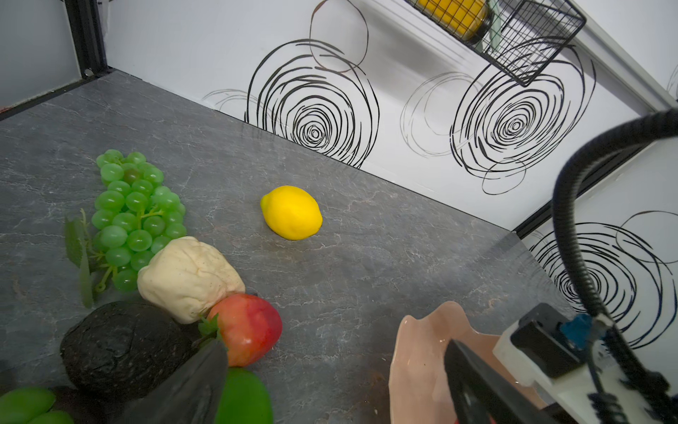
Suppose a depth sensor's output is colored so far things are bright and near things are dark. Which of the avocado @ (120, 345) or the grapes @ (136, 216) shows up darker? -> the avocado
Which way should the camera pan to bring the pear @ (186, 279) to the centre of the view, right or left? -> left
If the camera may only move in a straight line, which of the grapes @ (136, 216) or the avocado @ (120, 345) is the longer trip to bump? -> the grapes
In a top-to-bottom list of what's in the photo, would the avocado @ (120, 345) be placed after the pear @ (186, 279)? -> yes
